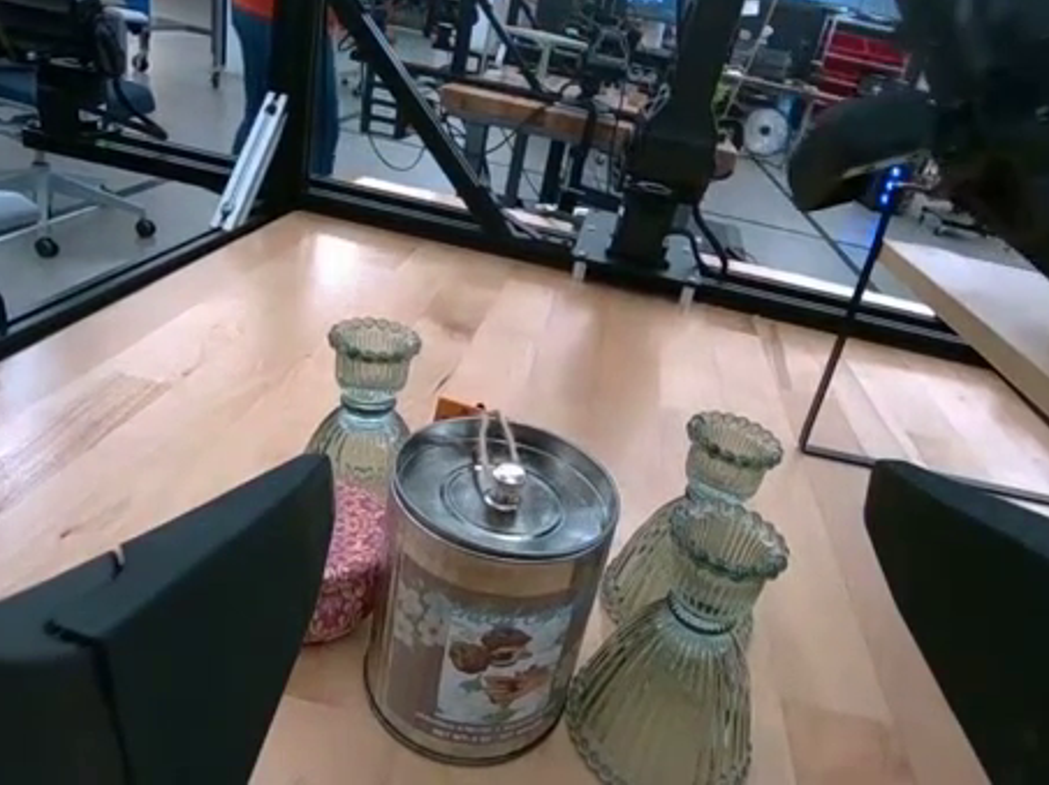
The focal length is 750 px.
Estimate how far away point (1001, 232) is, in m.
0.326
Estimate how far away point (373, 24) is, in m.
0.678
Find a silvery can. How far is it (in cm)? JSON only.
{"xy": [492, 577], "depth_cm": 21.6}
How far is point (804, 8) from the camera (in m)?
3.526
